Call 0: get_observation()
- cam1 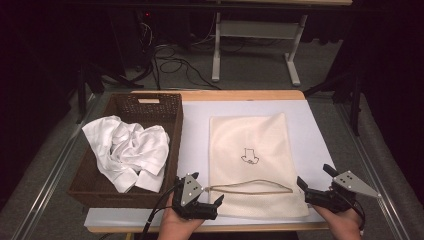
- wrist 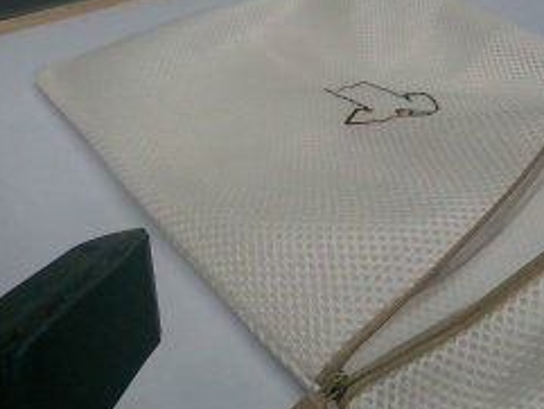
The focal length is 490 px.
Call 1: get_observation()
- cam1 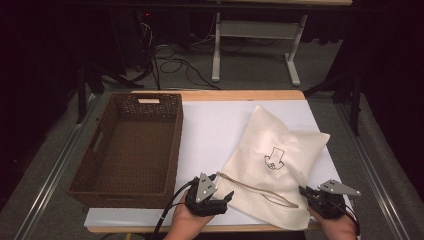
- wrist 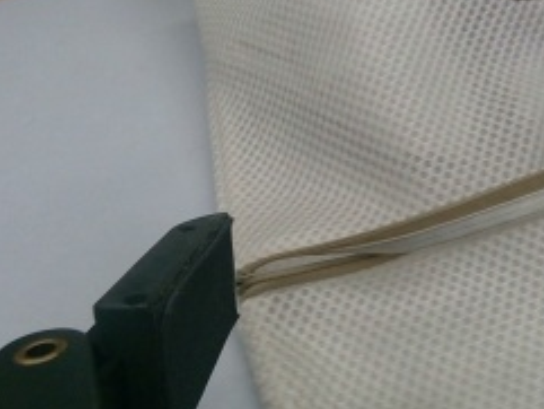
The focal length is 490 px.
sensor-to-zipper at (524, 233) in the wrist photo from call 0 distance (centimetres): 19.3
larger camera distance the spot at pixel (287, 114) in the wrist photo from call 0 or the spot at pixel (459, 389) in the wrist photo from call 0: spot at pixel (287, 114) in the wrist photo from call 0
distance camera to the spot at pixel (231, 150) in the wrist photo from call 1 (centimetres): 22.9
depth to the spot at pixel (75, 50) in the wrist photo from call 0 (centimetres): 38.9
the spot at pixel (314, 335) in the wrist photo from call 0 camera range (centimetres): 17.8
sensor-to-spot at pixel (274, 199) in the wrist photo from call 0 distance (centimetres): 22.8
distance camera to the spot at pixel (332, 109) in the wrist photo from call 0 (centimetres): 29.2
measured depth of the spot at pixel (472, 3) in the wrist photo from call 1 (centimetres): 20.1
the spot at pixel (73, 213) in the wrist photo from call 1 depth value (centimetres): 22.4
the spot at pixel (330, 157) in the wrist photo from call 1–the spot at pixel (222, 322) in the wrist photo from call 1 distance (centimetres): 12.4
